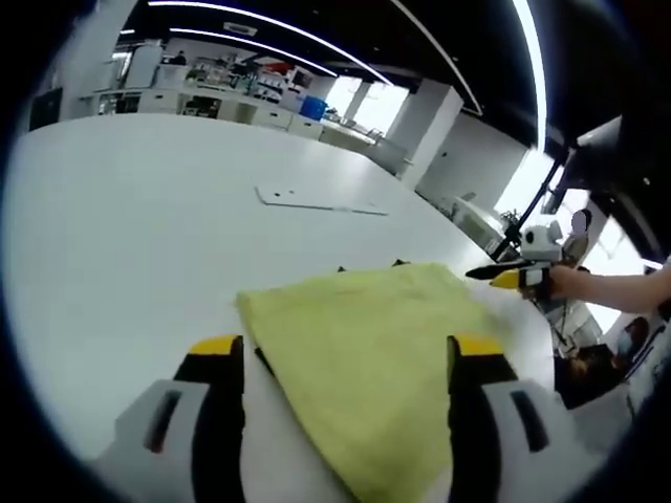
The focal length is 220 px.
Input: distance from camera to the thin flat pale strip at (314, 201)?
Output: Roughly 373 mm
Input: distance from camera to point (262, 79)?
Output: Roughly 4461 mm
Input: distance from camera to point (263, 366)?
Output: Roughly 132 mm
Input: distance from camera to the yellow-green garment at (363, 347)?
Output: Roughly 178 mm
